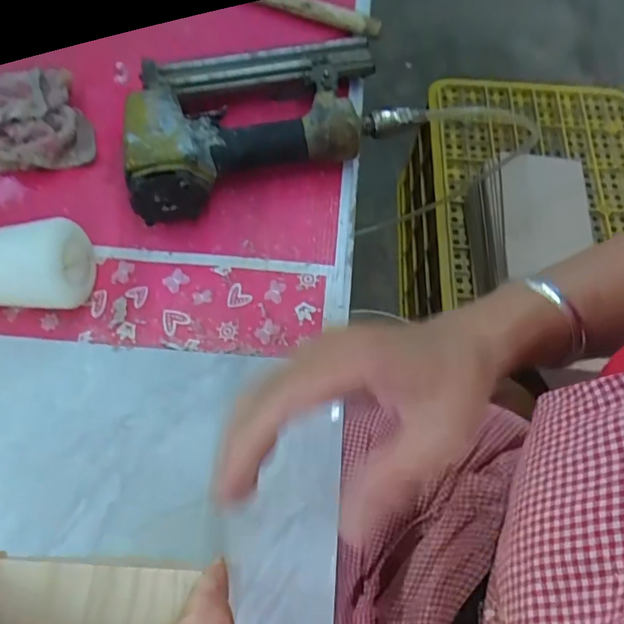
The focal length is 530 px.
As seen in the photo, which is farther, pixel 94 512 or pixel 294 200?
pixel 294 200

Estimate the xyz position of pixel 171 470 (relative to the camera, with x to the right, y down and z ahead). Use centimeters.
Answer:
(-9.4, 10.6, 35.3)

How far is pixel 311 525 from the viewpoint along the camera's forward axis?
349 mm

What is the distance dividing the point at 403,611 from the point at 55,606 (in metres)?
0.246

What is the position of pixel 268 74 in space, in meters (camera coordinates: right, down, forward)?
(-0.039, -0.215, 0.477)

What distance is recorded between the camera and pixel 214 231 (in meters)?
0.435

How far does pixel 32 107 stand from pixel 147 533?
0.374 metres

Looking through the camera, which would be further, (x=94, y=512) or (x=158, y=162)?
(x=158, y=162)

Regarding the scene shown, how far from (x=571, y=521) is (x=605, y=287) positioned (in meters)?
0.153

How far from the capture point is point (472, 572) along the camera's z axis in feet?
1.142

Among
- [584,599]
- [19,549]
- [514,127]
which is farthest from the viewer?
[514,127]

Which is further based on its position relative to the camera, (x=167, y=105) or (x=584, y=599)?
(x=167, y=105)

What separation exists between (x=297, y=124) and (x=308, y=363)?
0.865ft

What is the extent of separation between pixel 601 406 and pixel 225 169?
0.328m

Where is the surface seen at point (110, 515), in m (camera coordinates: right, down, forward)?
(-0.131, 0.132, 0.343)

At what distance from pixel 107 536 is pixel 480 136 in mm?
952

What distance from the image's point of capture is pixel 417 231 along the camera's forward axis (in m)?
1.132

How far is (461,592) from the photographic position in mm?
343

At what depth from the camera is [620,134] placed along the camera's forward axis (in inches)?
39.66

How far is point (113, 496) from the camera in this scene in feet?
1.137

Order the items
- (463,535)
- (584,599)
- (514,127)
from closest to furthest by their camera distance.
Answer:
(584,599)
(463,535)
(514,127)

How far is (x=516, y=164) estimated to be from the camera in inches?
29.06

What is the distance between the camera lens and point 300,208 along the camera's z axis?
448 millimetres
